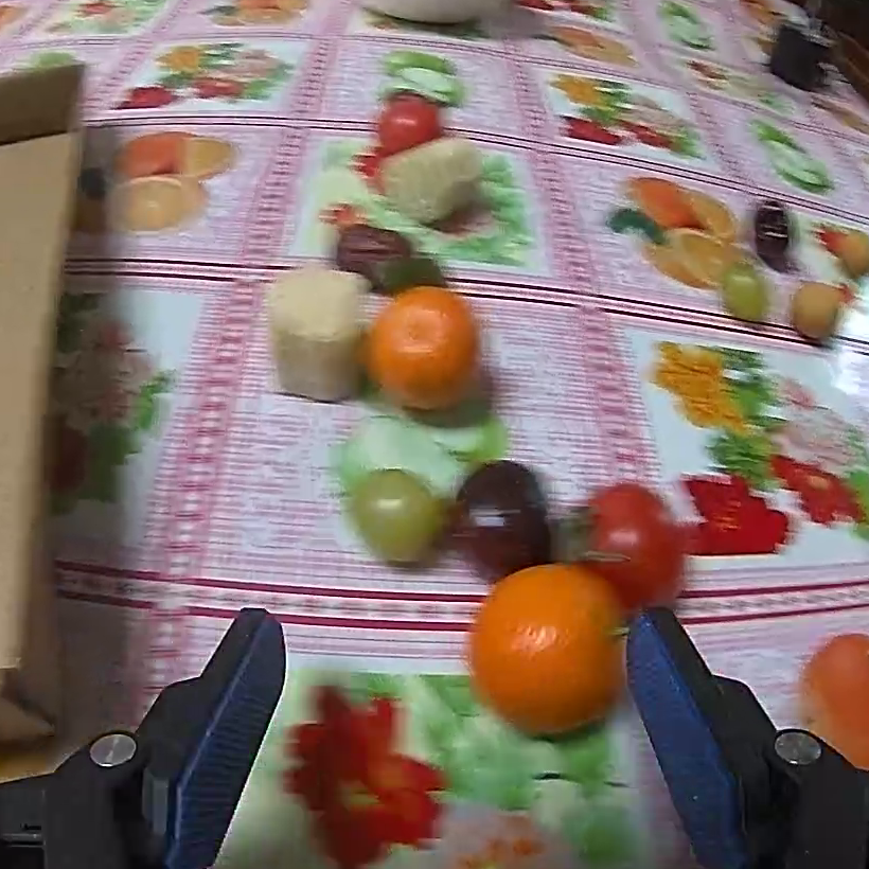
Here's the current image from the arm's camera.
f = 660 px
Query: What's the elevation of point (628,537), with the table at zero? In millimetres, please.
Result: 29
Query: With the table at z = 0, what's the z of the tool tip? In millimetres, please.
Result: 25
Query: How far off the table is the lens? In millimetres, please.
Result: 150
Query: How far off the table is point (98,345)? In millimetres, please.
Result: 0
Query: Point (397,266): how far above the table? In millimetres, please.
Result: 15
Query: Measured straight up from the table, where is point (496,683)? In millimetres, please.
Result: 24
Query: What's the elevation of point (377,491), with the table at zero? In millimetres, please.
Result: 17
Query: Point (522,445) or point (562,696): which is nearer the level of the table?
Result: point (522,445)
